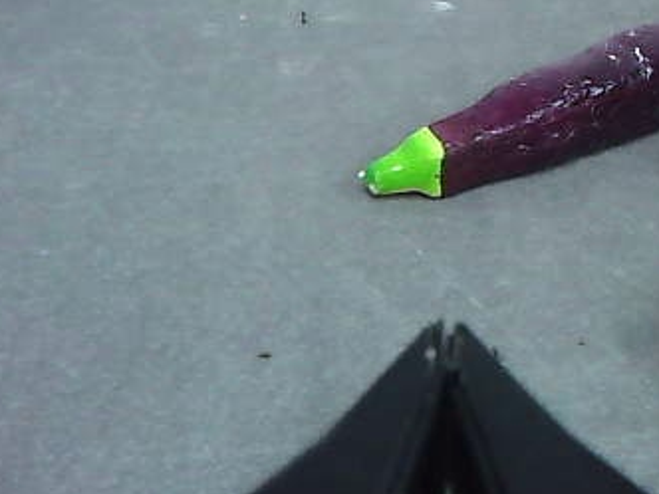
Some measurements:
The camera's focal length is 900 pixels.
In camera coordinates, the spot at (197, 435) has a depth of 26.9 cm.
From the lens, the eggplant at (560, 108) is about 34.4 cm away.
Measured from the camera, the spot at (263, 219) is 34.6 cm away.
The straight-line distance between the eggplant at (560, 108) and the spot at (42, 100) is 23.4 cm.
Ranking the spot at (572, 487) and the spot at (515, 185) by depth, the farther comes out as the spot at (515, 185).
When the spot at (612, 195) and the spot at (42, 100) are compared by distance to the camera, the closer is the spot at (612, 195).
